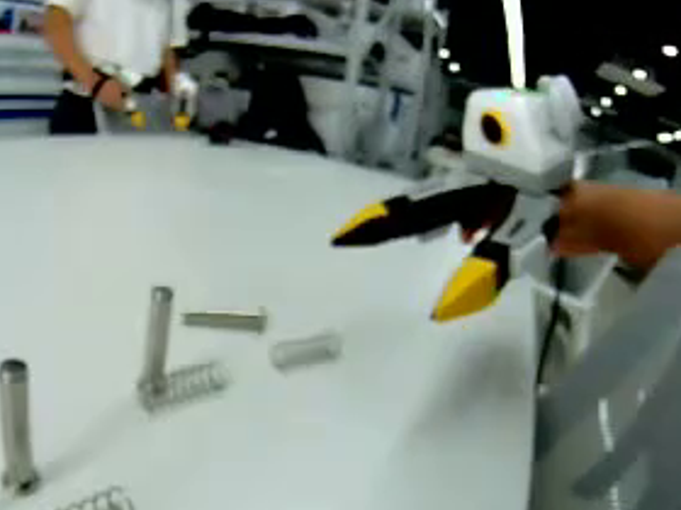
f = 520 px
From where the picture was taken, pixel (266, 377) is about 30.3 centimetres away.
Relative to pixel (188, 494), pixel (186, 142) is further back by 124.6 centimetres.
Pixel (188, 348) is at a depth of 31.2 centimetres.
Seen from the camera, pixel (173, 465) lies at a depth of 20.7 centimetres.
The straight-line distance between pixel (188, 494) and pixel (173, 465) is 1.9 centimetres.
